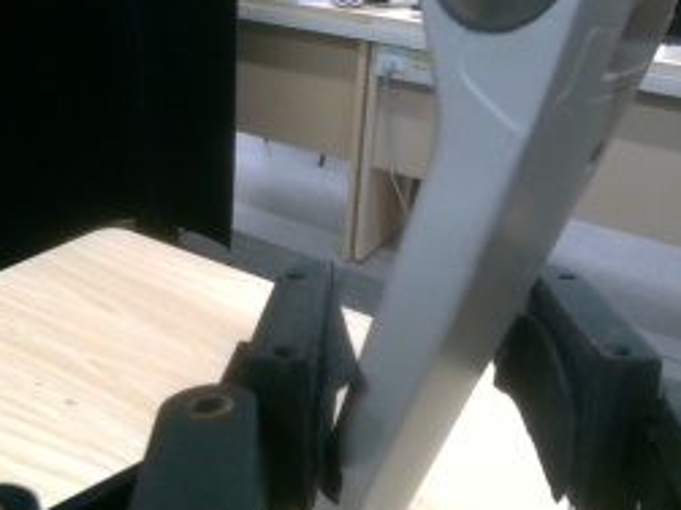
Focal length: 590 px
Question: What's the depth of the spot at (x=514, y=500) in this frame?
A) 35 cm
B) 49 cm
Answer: A)

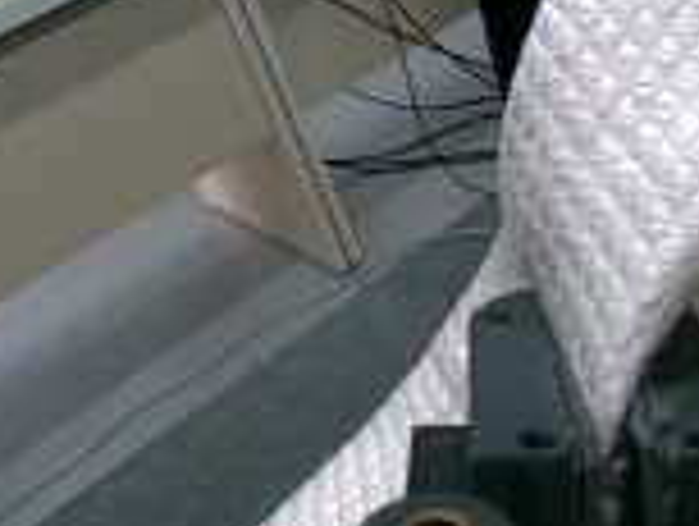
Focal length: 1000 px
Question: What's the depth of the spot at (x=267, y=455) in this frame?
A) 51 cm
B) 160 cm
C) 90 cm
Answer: B)

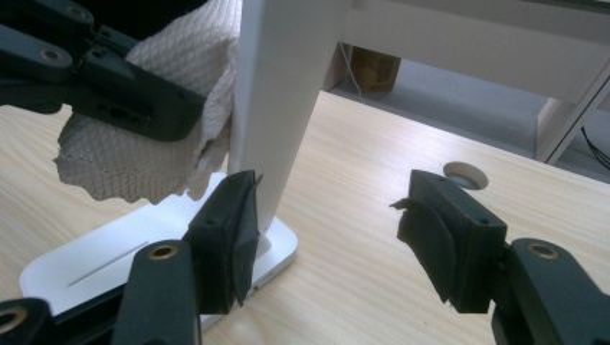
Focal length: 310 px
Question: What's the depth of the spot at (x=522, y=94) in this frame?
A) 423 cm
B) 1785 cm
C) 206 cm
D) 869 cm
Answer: C)

